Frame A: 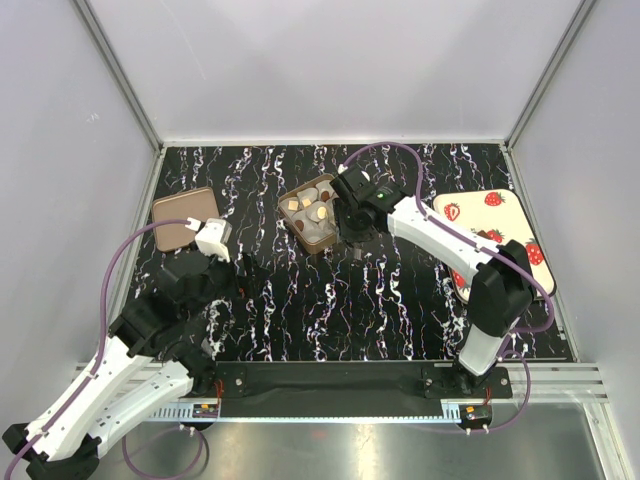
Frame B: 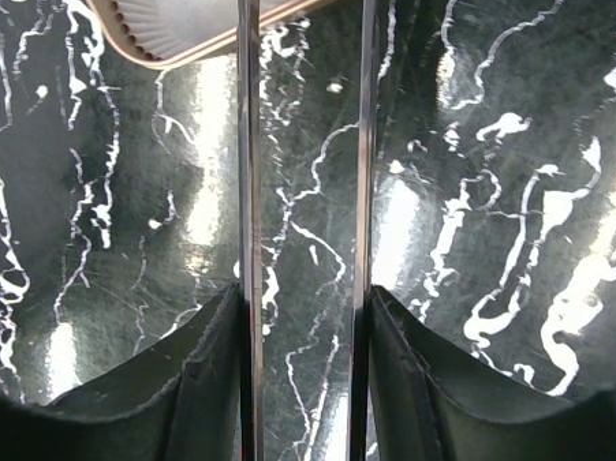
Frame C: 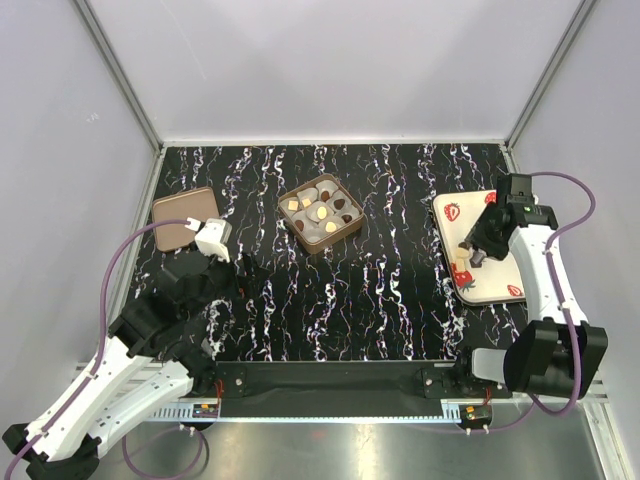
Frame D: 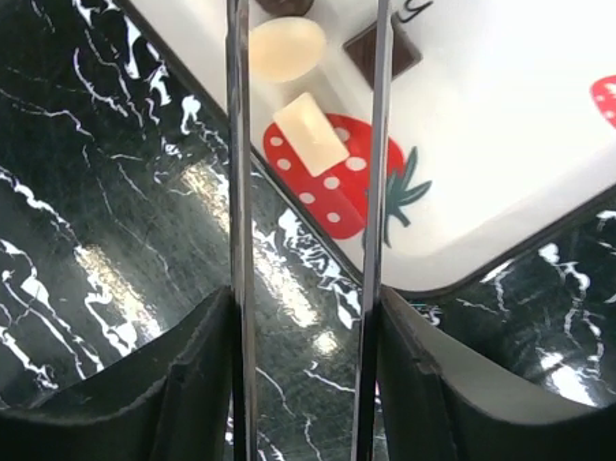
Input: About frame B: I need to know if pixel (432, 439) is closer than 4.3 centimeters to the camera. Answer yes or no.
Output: no
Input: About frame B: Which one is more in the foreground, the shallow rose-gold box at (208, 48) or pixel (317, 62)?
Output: the shallow rose-gold box at (208, 48)
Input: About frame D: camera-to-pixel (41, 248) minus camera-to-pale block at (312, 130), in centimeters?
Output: 6.7 centimeters
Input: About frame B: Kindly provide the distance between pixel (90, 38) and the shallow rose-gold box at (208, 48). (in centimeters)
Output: 9.7 centimeters
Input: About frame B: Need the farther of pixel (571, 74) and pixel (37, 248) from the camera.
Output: pixel (37, 248)
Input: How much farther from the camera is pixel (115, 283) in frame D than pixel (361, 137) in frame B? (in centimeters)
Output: 6.3 centimeters
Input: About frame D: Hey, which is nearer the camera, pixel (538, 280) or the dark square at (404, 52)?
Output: the dark square at (404, 52)
